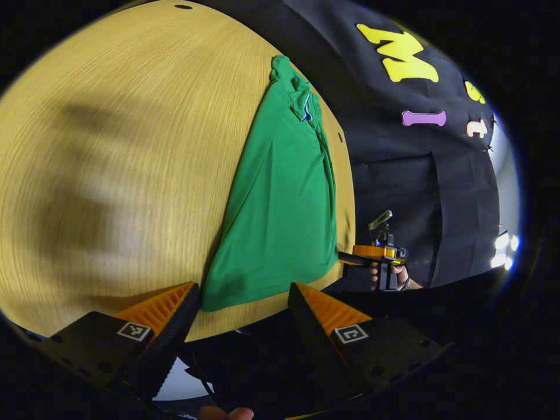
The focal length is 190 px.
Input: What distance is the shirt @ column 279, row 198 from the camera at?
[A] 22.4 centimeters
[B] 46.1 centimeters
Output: A
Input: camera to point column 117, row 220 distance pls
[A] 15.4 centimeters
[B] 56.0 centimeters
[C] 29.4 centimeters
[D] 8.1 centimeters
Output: D
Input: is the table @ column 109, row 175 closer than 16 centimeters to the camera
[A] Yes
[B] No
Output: A
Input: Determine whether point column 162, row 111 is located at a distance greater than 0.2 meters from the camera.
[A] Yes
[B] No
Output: B
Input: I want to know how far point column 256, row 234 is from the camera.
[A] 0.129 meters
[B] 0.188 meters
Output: B
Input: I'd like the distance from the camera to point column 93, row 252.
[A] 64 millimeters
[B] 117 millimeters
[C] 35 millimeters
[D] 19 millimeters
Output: A
